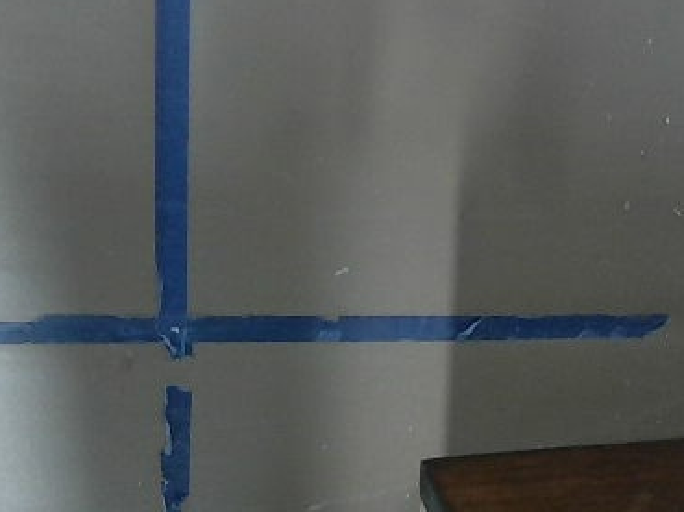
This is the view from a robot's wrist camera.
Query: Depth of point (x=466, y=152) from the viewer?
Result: Approx. 29.2 cm
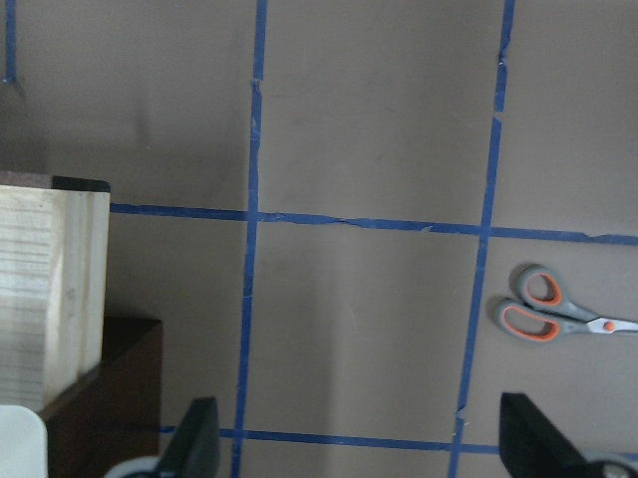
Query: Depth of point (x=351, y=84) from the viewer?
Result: Approx. 45.4 cm
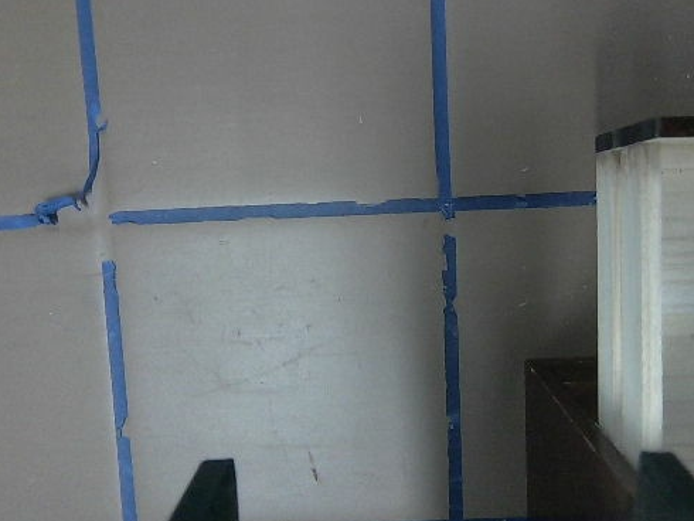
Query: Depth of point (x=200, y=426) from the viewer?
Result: Approx. 48.9 cm
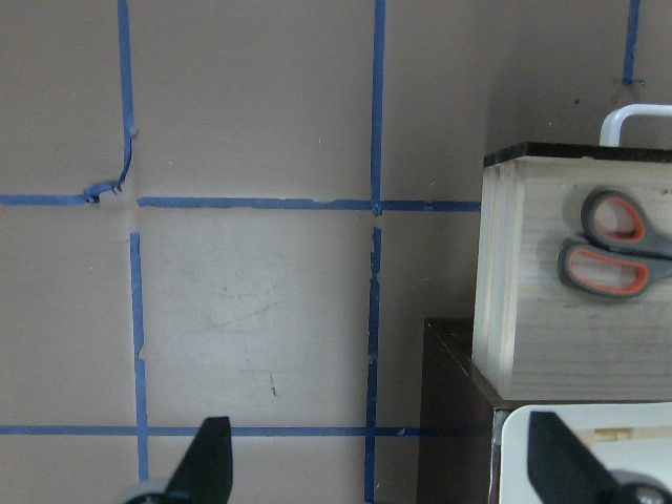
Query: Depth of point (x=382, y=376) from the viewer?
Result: Approx. 49.6 cm
